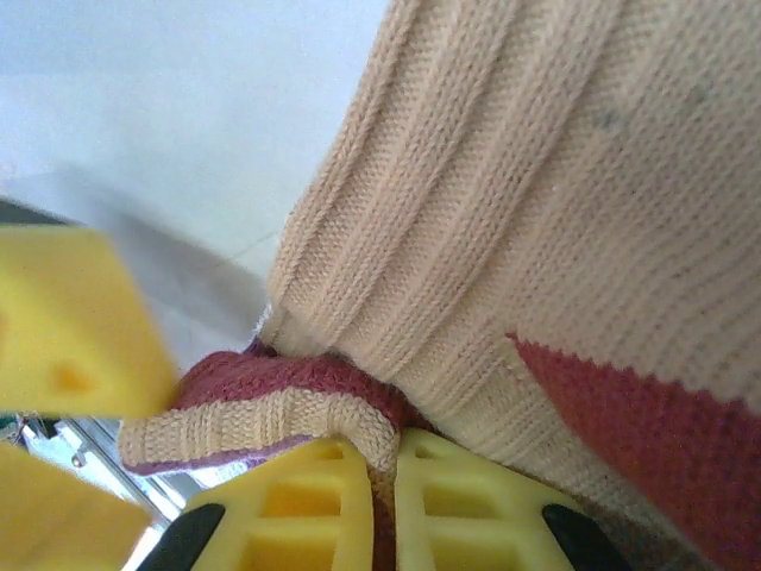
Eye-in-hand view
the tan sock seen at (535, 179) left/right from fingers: right: 2 centimeters
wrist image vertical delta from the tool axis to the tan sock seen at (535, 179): up: 6 centimeters
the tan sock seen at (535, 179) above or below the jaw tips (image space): above
